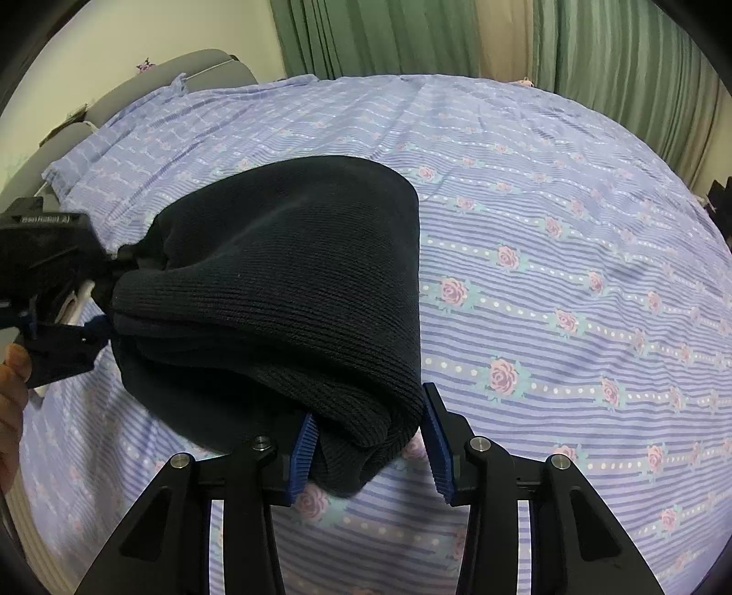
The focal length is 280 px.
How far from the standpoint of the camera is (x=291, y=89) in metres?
0.828

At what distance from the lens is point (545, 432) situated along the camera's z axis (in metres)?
0.128

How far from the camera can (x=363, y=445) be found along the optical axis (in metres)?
0.092

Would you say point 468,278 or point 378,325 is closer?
point 378,325

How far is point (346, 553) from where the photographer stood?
0.108 meters

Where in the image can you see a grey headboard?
(151, 83)

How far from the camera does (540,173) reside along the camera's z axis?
0.266m

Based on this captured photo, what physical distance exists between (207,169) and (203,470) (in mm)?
477

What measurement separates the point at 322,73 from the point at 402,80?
132.4 centimetres

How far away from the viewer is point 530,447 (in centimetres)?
12.5

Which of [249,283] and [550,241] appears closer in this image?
[249,283]

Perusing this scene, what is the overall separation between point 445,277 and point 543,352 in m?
0.086

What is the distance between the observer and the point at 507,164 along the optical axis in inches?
10.90

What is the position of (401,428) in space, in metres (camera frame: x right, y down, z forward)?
(0.011, 0.042, 0.098)

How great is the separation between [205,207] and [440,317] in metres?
0.161

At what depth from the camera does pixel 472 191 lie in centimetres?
24.7

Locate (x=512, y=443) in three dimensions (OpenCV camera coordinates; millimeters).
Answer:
(77, 70, 129)

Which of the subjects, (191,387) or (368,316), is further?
(191,387)

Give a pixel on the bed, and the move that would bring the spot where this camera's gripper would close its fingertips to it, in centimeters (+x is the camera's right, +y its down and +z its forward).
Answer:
(572,256), offset (17.4, -8.7, 6.8)

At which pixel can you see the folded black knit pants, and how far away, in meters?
(293, 284), 0.089 meters
